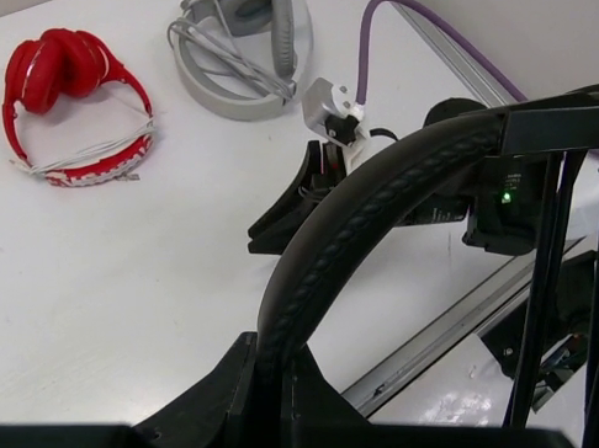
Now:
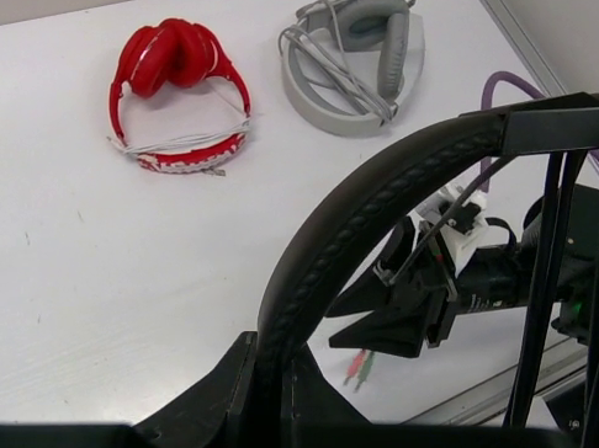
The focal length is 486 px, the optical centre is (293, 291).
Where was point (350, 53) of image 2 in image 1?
[240, 38]
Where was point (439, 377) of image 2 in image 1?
[380, 333]
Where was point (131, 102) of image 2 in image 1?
[27, 121]
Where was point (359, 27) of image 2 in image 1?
[244, 11]
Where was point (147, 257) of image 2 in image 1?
[75, 274]
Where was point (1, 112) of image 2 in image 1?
out of view
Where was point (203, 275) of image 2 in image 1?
[136, 280]
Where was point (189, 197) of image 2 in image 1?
[106, 207]
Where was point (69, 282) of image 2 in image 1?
[0, 314]
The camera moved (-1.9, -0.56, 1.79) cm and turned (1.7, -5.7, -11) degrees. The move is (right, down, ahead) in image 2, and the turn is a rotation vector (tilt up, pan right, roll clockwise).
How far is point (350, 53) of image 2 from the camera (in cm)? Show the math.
In image 1: (240, 38)
Lens distortion: small
Without the rotation = (240, 38) rotated by (-1.7, 5.7, 11) degrees = (336, 55)
Disparity in x = 336 - 350 = -14 px
Pixels from centre = 336 - 293 = 43 px
Depth = (focal length × move right - pixels from centre × move ahead) / disparity = (486 × (-1.9) - 43 × 1.79) / (-14) = (-923.4 - 76.97) / (-14) = -1000.37 / (-14) = 71.5 cm
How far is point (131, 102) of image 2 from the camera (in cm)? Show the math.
In image 1: (27, 121)
Lens distortion: small
Without the rotation = (27, 121) rotated by (-1.7, 5.7, 11) degrees = (122, 104)
Disparity in x = 122 - 131 = -9 px, too small to triangulate
Depth by eye ≈ 64.3 cm
